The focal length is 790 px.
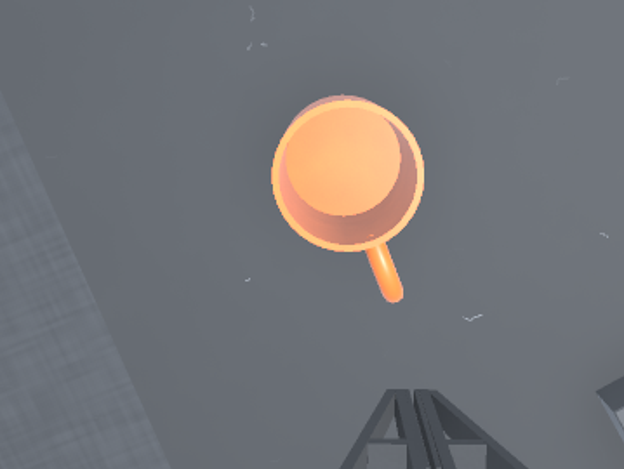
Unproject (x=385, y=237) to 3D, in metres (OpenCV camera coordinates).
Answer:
(0.032, 0.001, 0.347)

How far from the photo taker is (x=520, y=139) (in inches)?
16.32

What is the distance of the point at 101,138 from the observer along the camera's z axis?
41.6cm

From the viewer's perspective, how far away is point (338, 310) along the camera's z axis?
1.424ft

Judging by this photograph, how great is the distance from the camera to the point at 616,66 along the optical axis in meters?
0.407

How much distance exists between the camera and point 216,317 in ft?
1.428

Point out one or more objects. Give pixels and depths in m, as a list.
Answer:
- mug (350, 179): 0.416 m

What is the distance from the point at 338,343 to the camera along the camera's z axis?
0.438 metres

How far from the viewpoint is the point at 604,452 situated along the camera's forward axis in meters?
0.450

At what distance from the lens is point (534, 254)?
42.7cm
